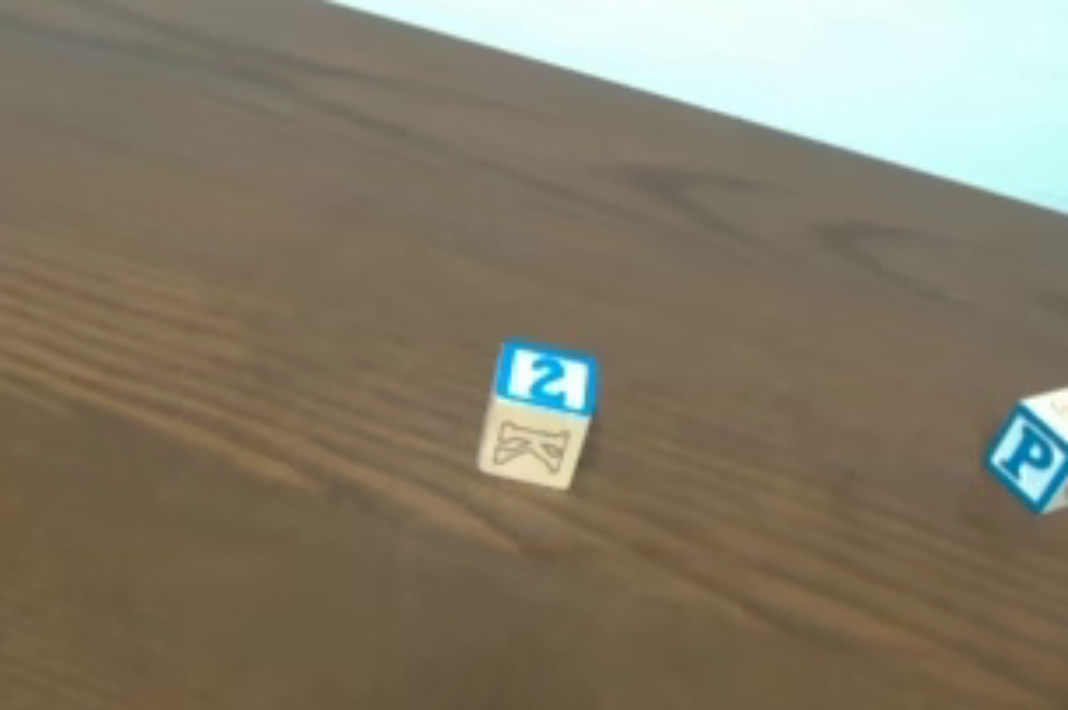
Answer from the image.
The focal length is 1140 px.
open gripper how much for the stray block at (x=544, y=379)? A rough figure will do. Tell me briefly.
3cm wide.
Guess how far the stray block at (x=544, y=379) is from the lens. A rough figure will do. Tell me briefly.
Approximately 33cm.
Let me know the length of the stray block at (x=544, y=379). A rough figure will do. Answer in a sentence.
It comes to about 4cm.
